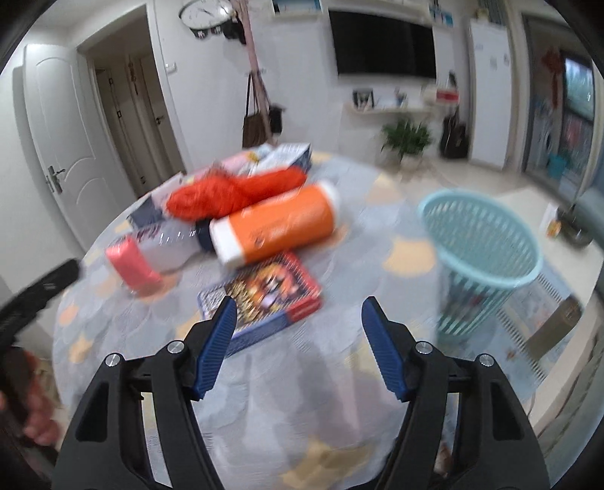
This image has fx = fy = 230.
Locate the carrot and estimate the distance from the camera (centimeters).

Not found

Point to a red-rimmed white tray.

Not in this picture

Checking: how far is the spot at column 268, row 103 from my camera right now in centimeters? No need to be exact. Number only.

137

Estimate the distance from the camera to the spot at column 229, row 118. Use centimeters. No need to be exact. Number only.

156

